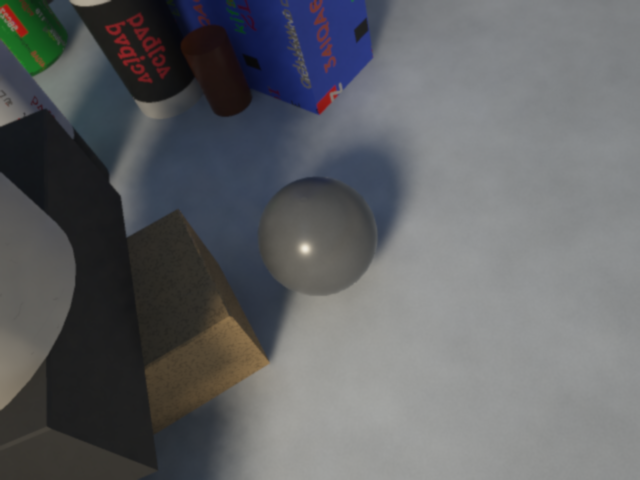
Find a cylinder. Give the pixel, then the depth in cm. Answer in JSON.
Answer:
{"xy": [217, 70], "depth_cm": 32.0}

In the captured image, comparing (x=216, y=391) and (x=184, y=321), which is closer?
(x=184, y=321)

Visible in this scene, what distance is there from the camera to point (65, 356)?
0.146 m

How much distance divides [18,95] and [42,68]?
0.190 m

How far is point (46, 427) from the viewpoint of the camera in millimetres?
127

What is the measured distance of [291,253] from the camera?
0.219 metres

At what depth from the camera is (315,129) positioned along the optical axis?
1.067 ft

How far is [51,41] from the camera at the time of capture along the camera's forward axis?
42.4 cm

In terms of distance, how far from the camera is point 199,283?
0.698 feet

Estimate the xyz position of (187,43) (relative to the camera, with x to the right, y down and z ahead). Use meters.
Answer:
(-0.082, -0.122, 0.319)

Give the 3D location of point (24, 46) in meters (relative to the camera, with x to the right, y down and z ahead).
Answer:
(-0.236, -0.154, 0.409)

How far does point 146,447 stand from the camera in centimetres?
17.1

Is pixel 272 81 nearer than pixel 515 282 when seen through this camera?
No

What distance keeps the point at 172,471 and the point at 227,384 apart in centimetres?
4.3

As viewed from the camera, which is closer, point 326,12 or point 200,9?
point 326,12

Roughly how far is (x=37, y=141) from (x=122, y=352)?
85 mm

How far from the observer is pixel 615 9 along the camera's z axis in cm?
32.8

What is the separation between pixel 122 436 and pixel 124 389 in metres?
0.018
